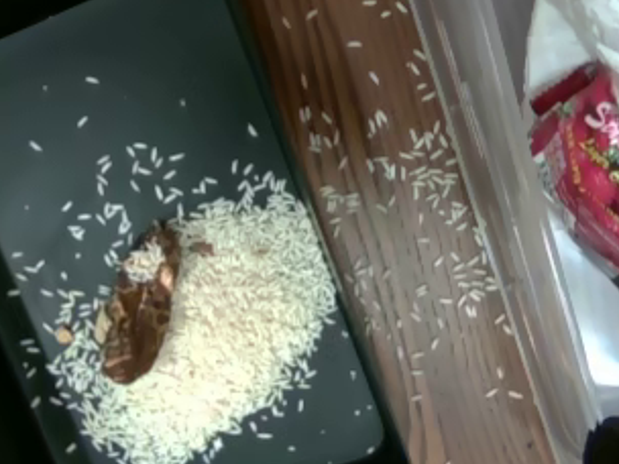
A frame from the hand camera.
[request] The brown food scrap seen at [139, 306] — depth? (Unit: m) Roughly is fine. Number only.
[reply] 0.29
[request] Point [202, 27] and the brown food scrap seen at [139, 306]: distance? (Unit: m) Roughly is fine. Number only.
[reply] 0.13
[request] Give the depth of point [90, 137] relative to the camera. (Unit: m) Roughly is fine. Number only.
[reply] 0.30
[request] How far back from the lens is point [573, 169]? (Unit: m) Roughly is fine. Number only.
[reply] 0.26
[request] How far from the camera would you say point [202, 27] is? (Unit: m) Roughly is fine. Number only.
[reply] 0.29
[request] So how far away from us is point [369, 410] in this picture? (Unit: m) Roughly is fine. Number only.
[reply] 0.32
[request] Point [389, 94] — depth? (Unit: m) Roughly is fine. Number only.
[reply] 0.29
[request] How far from the camera would you say point [165, 19] is? (Unit: m) Roughly is fine. Number only.
[reply] 0.29
